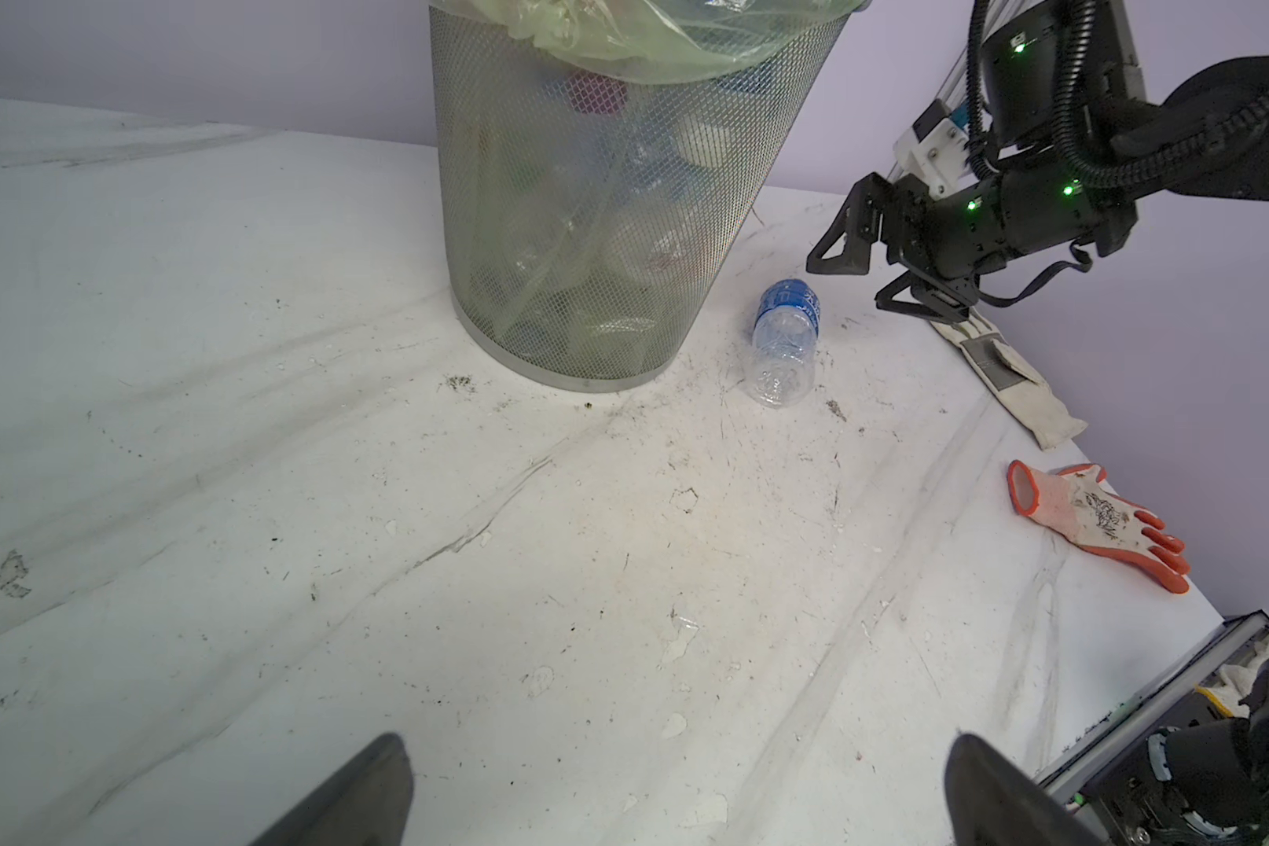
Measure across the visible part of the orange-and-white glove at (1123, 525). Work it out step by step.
Physical size ~ 21.1 cm
Opposite edges: (1012, 463), (1187, 562)
Size in pixels = sqrt((1187 - 1012)**2 + (562 - 463)**2) = 201 px
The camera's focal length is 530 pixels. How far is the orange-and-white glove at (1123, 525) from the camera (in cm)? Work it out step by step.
Distance from the camera = focal length * physical size / size in pixels = 530 * 21.1 / 201 = 55.6 cm
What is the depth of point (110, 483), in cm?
29.5
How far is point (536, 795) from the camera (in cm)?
28.1
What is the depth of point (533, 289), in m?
0.382
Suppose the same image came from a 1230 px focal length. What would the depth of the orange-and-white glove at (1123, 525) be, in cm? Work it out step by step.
Distance from the camera = focal length * physical size / size in pixels = 1230 * 21.1 / 201 = 129.1 cm
